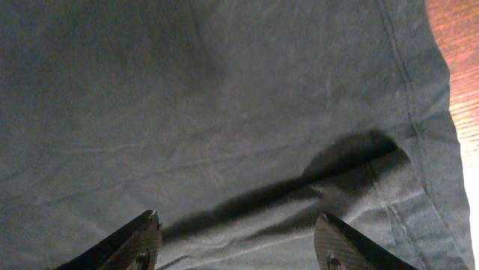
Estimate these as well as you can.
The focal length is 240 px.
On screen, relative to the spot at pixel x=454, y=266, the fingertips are higher.
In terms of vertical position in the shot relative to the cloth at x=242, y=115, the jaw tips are further down.
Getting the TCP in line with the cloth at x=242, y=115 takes 0.3 cm right and 1.0 cm up.
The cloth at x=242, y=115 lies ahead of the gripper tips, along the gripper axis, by 9.4 cm.
